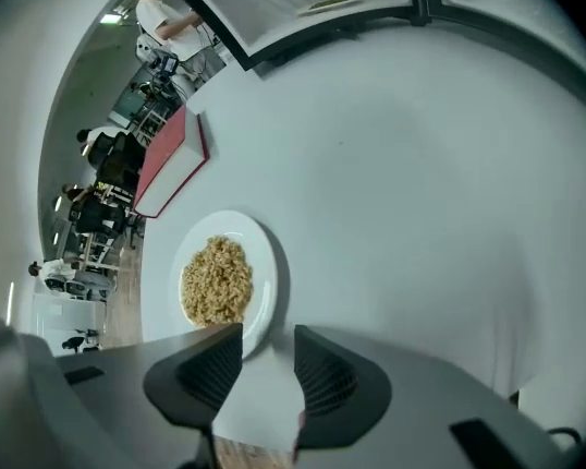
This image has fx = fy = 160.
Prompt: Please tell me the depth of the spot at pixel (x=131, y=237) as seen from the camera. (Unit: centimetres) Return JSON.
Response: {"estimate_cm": 196.7}

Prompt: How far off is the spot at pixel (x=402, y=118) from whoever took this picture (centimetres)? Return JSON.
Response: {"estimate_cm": 13.1}

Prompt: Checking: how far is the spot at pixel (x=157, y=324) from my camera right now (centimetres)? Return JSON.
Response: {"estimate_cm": 17.6}

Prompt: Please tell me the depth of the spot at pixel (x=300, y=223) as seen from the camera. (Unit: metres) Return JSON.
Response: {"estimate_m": 0.140}

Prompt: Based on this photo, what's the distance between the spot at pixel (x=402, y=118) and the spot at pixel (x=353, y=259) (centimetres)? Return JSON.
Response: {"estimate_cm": 14.6}

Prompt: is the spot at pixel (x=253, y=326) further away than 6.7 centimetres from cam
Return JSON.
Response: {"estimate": true}

